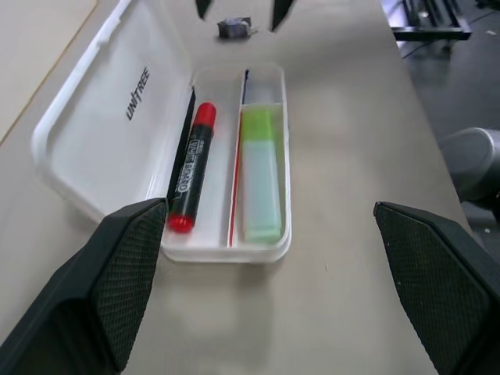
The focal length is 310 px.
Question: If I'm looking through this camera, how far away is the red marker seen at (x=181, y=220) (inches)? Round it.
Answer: 8

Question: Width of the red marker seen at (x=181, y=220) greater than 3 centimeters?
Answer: No

